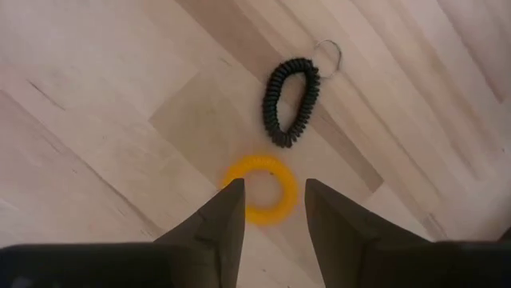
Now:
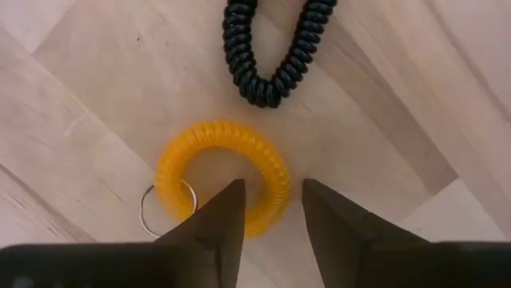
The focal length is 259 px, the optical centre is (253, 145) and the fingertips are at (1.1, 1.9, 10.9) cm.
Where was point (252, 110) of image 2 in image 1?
[277, 150]
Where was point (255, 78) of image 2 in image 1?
[280, 132]
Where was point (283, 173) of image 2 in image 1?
[293, 183]
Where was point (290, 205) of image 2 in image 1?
[297, 201]
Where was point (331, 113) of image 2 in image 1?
[318, 149]
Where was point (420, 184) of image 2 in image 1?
[365, 186]
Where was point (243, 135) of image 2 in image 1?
[271, 163]
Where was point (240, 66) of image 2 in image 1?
[274, 126]
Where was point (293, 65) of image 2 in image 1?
[298, 125]
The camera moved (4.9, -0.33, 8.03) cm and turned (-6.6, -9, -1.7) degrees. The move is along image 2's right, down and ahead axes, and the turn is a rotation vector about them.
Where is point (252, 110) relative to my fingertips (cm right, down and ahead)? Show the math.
Match in image 1: (277, 150)
Lens distortion: small
Without the rotation = (277, 150) rotated by (6.6, 9, 1.7) degrees = (320, 121)
Disparity in x = 320 - 252 = 68 px
Pixels from centre = 320 - 253 = 67 px
Depth = (focal length · move right - pixels from centre · move ahead) / disparity = (259 · 4.9 - 67 · 8.03) / 68 = (1269.1 - 538.01) / 68 = 731.09 / 68 = 10.8 cm
Right of the camera = (x - centre x) · depth / focal length = (252 - 253) · 10.8 / 259 = 0.0 cm
Down from the camera = (y - centre y) · depth / focal length = (110 - 145) · 10.8 / 259 = -1.5 cm
Offset = (right, down, depth) - fingertips = (0.0, -1.5, 10.8) - (1.1, 1.9, 10.9) = (-1.1, -3.4, -0.1) cm
Would the fingertips close on that exact spot? no
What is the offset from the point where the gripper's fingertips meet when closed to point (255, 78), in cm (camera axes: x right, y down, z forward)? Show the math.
Match in image 1: (280, 132)
Lens distortion: small
Without the rotation = (280, 132) rotated by (6.6, 9, 1.7) degrees = (324, 102)
Disparity in x = 324 - 255 = 69 px
Pixels from centre = 324 - 253 = 71 px
Depth = (focal length · move right - pixels from centre · move ahead) / disparity = (259 · 4.9 - 71 · 8.03) / 69 = (1269.1 - 570.13) / 69 = 698.97 / 69 = 10.1 cm
Right of the camera = (x - centre x) · depth / focal length = (255 - 253) · 10.1 / 259 = 0.1 cm
Down from the camera = (y - centre y) · depth / focal length = (78 - 145) · 10.1 / 259 = -2.6 cm
Offset = (right, down, depth) - fingertips = (0.1, -2.6, 10.1) - (1.1, 1.9, 10.9) = (-1.0, -4.5, -0.8) cm
Would the fingertips close on that exact spot? no
